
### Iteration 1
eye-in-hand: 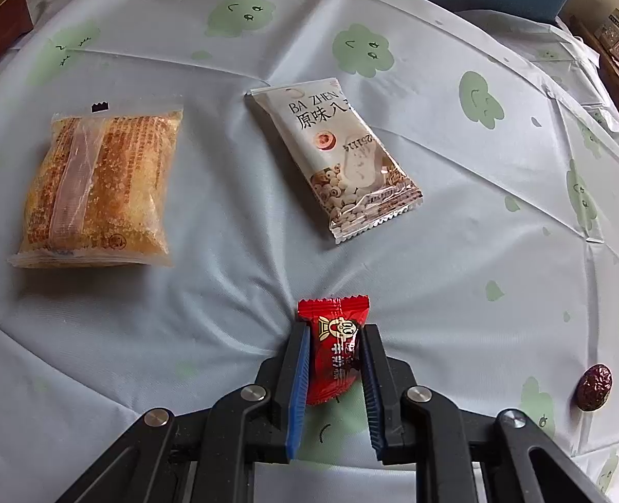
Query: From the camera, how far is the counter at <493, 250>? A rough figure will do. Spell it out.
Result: fifteen centimetres
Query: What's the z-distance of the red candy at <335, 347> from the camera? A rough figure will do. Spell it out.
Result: eleven centimetres

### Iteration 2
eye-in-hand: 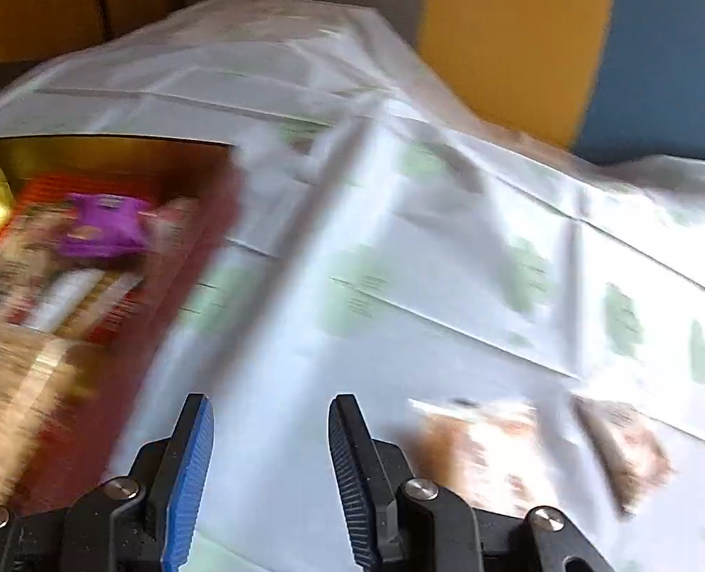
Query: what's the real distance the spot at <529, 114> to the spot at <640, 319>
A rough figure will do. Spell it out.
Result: sixty-six centimetres

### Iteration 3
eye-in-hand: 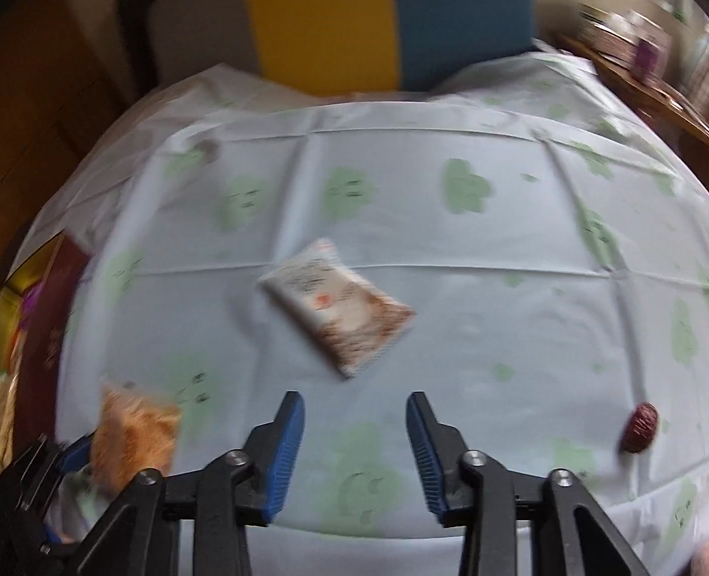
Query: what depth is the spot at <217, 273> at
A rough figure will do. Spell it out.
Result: twenty-two centimetres
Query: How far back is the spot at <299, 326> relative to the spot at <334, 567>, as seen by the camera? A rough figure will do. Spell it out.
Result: eight centimetres
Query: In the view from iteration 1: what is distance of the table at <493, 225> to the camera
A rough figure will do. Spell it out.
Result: sixteen centimetres

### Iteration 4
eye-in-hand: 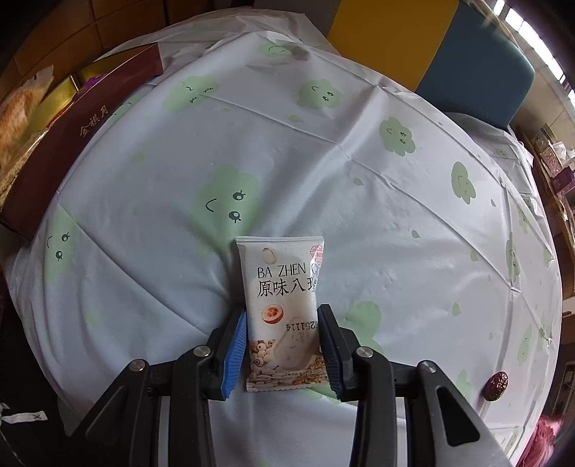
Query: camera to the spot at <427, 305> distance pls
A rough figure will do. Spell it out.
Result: thirteen centimetres
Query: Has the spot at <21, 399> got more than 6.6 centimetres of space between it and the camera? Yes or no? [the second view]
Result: yes
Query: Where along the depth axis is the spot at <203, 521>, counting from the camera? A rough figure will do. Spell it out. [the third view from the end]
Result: seventeen centimetres
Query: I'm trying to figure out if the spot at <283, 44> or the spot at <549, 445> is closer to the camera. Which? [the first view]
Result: the spot at <549, 445>
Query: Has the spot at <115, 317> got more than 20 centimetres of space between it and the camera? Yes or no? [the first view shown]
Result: no
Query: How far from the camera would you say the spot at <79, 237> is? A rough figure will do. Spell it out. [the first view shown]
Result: nine centimetres
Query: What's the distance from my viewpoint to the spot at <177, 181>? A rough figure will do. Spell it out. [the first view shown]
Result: thirteen centimetres
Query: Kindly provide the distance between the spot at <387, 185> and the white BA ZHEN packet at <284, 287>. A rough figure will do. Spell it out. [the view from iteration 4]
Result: twelve centimetres
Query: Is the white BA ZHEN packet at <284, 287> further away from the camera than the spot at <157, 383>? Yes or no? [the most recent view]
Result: yes
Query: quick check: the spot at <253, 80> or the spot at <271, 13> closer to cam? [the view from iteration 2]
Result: the spot at <253, 80>
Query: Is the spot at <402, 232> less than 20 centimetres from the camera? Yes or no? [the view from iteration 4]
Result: yes
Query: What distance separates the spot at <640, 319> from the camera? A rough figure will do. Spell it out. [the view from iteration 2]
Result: twenty-nine centimetres
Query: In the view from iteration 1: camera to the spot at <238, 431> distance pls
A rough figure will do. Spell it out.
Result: six centimetres
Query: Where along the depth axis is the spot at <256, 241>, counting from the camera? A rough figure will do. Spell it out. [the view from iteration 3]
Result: twenty-three centimetres
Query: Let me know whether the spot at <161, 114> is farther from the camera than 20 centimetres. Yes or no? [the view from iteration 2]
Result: yes
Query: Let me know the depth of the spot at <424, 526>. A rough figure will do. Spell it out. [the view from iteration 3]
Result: twelve centimetres
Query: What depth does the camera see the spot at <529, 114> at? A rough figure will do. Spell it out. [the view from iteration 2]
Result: eighty-two centimetres
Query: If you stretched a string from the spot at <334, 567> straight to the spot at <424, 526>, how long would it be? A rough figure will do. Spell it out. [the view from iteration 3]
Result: five centimetres
